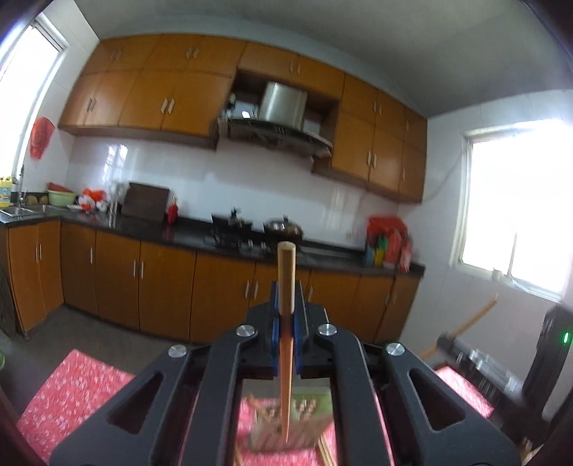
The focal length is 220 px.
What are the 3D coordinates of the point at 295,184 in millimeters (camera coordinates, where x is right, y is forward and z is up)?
(86, 1953, 445)

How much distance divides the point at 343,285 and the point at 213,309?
3.050 feet

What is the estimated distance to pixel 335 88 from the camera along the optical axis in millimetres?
1549

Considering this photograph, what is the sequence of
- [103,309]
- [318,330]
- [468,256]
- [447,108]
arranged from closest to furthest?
[318,330] → [103,309] → [468,256] → [447,108]

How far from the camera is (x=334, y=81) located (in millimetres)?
1536

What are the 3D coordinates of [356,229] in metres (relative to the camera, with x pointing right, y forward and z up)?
(0.725, 2.168, 0.047)

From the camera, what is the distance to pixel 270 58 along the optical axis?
1.374m

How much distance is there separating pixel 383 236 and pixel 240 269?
1444mm

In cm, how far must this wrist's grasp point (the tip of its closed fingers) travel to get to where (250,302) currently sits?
134.6

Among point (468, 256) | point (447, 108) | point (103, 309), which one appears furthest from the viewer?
point (447, 108)

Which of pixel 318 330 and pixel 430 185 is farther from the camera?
pixel 430 185

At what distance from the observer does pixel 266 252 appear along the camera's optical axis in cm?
147.9

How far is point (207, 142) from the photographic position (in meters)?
1.506

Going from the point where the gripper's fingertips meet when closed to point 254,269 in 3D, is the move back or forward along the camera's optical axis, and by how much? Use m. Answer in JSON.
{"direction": "forward", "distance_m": 1.234}

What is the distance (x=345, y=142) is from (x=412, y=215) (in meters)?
1.096

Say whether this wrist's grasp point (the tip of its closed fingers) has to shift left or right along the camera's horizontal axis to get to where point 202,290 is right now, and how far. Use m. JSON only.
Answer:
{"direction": "left", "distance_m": 0.525}

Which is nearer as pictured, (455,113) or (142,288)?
(142,288)

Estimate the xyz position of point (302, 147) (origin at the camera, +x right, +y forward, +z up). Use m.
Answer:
(0.129, 1.642, 0.686)

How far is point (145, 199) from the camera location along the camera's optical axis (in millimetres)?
1564

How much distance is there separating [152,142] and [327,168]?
1560mm

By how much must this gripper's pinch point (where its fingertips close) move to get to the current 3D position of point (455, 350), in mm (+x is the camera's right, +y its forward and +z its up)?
(170, 17, -82)

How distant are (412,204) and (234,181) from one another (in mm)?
1824

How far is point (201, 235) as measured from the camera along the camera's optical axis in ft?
5.010

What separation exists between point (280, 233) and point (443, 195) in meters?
1.571

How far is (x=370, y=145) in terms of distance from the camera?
1695 millimetres

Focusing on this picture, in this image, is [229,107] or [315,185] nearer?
[229,107]

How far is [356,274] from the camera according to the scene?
61.53 inches
